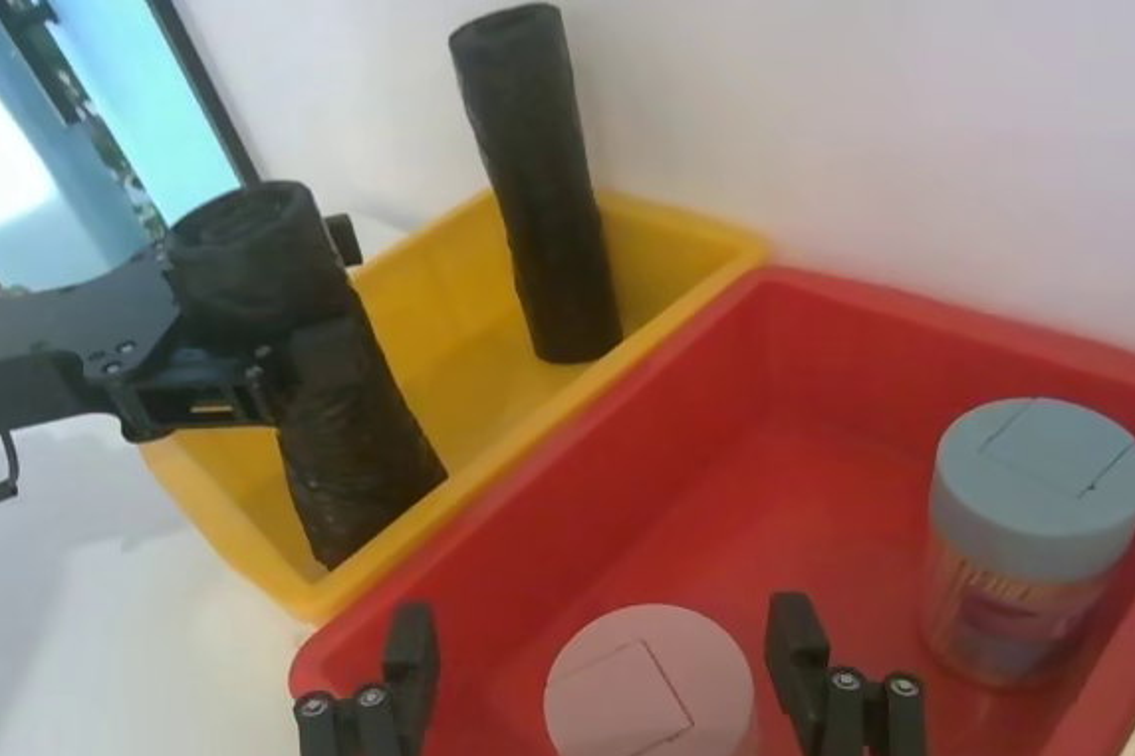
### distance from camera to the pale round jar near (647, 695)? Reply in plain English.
Looking through the camera, the pale round jar near (647, 695) is about 17.8 centimetres away.

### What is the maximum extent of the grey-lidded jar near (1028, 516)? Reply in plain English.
The object referred to as the grey-lidded jar near (1028, 516) is roughly 8.7 centimetres long.

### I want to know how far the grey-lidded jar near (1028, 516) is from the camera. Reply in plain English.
Measured from the camera, the grey-lidded jar near (1028, 516) is 18.9 centimetres away.

